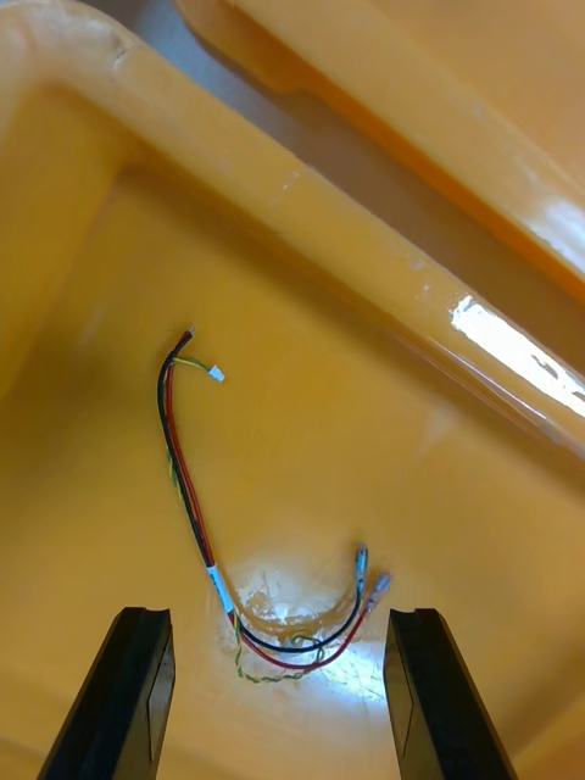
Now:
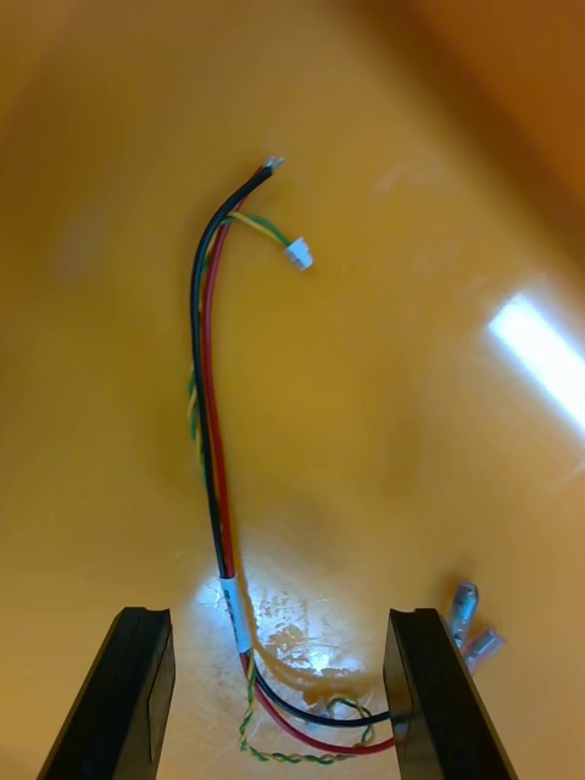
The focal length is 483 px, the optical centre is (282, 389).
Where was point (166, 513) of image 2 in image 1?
[167, 533]
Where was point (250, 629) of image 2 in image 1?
[231, 596]
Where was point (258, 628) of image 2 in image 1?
[238, 596]
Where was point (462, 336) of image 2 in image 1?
[321, 403]
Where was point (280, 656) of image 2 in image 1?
[256, 613]
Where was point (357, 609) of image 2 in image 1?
[297, 574]
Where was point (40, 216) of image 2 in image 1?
[65, 375]
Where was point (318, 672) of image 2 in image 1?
[283, 620]
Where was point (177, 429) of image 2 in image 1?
[164, 481]
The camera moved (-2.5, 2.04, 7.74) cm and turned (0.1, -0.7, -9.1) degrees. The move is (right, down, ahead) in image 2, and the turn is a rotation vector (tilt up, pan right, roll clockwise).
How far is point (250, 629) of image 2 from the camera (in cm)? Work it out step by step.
Match in image 1: (231, 596)
Lens distortion: small
Corrected for the turn = (231, 596) rotated by (-0.1, 0.7, 9.1) degrees = (205, 586)
Disparity in x = 205 - 250 = -45 px
Pixels from centre = 205 - 282 = -77 px
Depth = (focal length · move right - pixels from centre · move ahead) / disparity = (483 · (-2.5) - (-77) · 7.74) / (-45) = (-1207.5 - (-595.98)) / (-45) = -611.52 / (-45) = 13.6 cm
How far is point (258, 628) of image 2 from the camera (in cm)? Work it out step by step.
Match in image 1: (238, 596)
Lens distortion: small
Corrected for the turn = (238, 596) rotated by (-0.1, 0.7, 9.1) degrees = (212, 588)
Disparity in x = 212 - 258 = -46 px
Pixels from centre = 212 - 282 = -70 px
Depth = (focal length · move right - pixels from centre · move ahead) / disparity = (483 · (-2.5) - (-70) · 7.74) / (-46) = (-1207.5 - (-541.8)) / (-46) = -665.7 / (-46) = 14.5 cm
